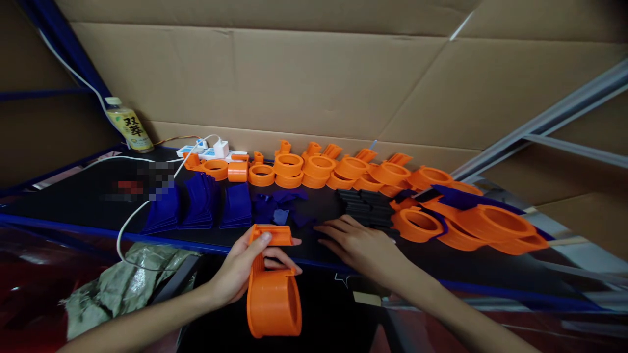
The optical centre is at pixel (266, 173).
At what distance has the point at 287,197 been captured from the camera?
376 millimetres

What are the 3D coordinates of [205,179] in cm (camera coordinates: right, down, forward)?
(-13.1, 1.7, 33.8)

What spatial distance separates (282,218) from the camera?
32.6 centimetres

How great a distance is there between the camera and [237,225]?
306 millimetres

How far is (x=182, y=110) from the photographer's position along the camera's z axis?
44.4 centimetres

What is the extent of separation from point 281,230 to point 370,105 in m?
0.45

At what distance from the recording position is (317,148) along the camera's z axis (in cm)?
46.5

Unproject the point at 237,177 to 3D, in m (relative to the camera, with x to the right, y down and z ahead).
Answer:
(-0.072, 0.014, 0.398)

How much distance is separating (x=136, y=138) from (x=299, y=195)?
0.53 m

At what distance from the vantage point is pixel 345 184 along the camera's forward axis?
0.45m

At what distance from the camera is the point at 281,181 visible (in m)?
0.44

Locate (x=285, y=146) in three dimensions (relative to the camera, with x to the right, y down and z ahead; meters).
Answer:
(0.057, -0.104, 0.457)

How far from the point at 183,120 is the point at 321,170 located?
0.44 m

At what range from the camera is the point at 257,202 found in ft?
1.25

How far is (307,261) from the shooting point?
1.172 feet

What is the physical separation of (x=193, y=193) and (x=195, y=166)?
168 millimetres

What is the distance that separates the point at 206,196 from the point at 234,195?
7.8cm
